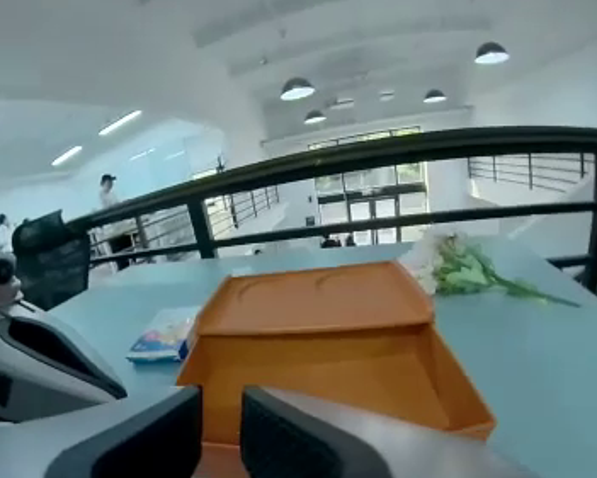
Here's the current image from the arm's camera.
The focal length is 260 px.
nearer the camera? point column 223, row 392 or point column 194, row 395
Point column 194, row 395.
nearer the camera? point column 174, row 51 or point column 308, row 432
Point column 308, row 432.
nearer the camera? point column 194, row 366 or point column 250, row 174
Point column 194, row 366.
